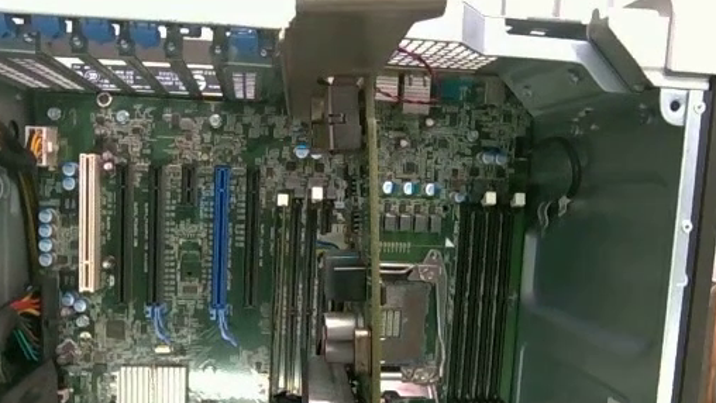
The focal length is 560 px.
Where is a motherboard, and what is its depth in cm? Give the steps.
Position in the image: (195, 217)
Endpoints: (61, 296), (520, 266)
Apparent size = sqrt((520 - 61)^2 + (296 - 266)^2) = 460 px
True size: about 30.7 cm
Depth = focal length * true size / apparent size = 560 * 30.7 / 460 = 37.4 cm
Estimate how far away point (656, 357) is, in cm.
24.2
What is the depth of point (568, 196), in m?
0.33
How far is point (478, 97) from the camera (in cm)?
36.5
